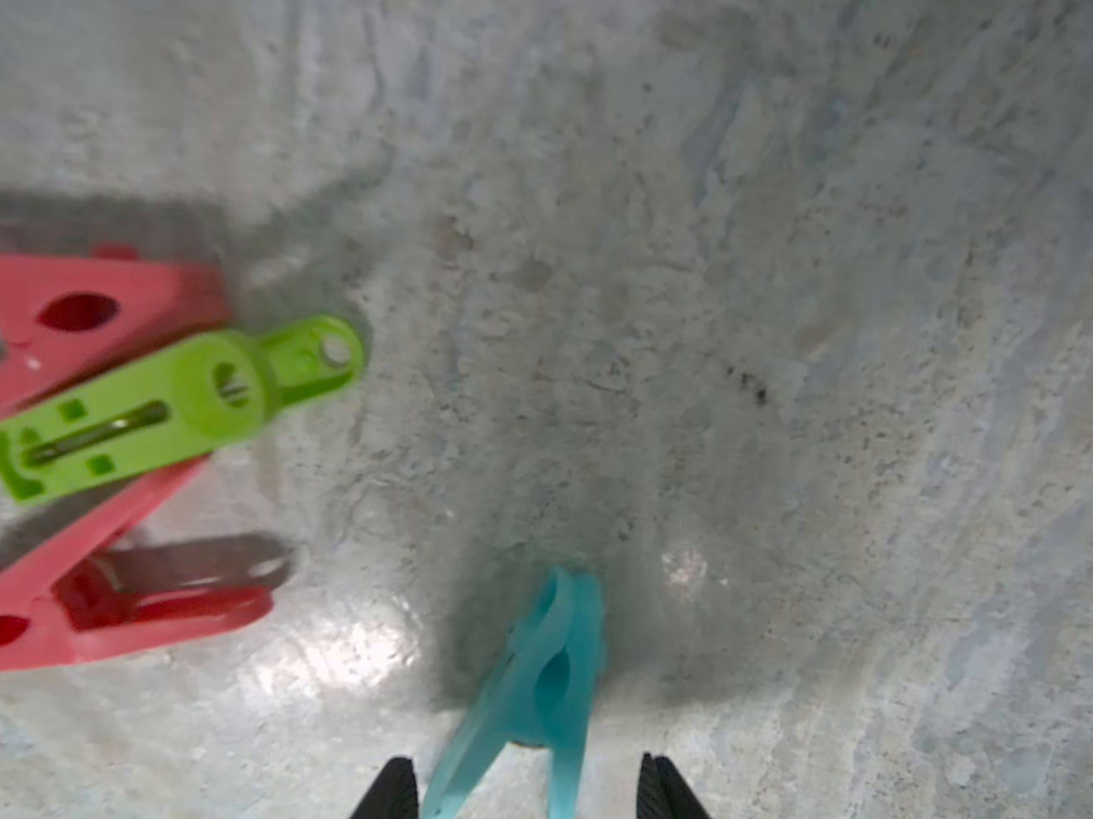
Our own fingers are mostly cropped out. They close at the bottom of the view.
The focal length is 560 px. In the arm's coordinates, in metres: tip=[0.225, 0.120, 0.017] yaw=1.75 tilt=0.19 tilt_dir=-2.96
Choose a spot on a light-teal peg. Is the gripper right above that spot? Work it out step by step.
Light-teal peg: pixel (555, 661)
Going straight down, the gripper lands at: (513, 769)
Offset right in the image ≈ 0.008 m
Offset up in the image ≈ 0.019 m
Image right, in the arm's axes = (cos(yaw), sin(yaw)) = (cos(1.75), sin(1.75)) = (-0.178, 0.984)
Image up, in the arm's axes = (-sin(yaw), cos(yaw)) = (-0.984, -0.178)
Move = offset right · image right + offset up · image up = 0.008 · (-0.178, 0.984) + 0.019 · (-0.984, -0.178) = (-0.020, 0.004) m
New position = tip + move = (0.225, 0.120) + (-0.020, 0.004) = (0.205, 0.124) m
Length of the move = √((-0.020)² + 0.004²) = 0.02040 m
Lined up (within 0.02 m)? 0.02040 ≥ 0.02, so no
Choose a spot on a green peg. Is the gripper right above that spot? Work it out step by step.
Green peg: pixel (164, 413)
Going straight down, the gripper lands at: (513, 769)
Offset right in the image ≈ -0.047 m
Offset up in the image ≈ 0.061 m
Image right, in the arm's axes = (cos(yaw), sin(yaw)) = (cos(1.75), sin(1.75)) = (-0.178, 0.984)
Image up, in the arm's axes = (-sin(yaw), cos(yaw)) = (-0.984, -0.178)
Move = offset right · image right + offset up · image up = -0.047 · (-0.178, 0.984) + 0.061 · (-0.984, -0.178) = (-0.052, -0.057) m
New position = tip + move = (0.225, 0.120) + (-0.052, -0.057) = (0.173, 0.063) m
Length of the move = √((-0.052)² + (-0.057)²) = 0.077 m
Lined up (within 0.02 m)? 0.077 ≥ 0.02, so no
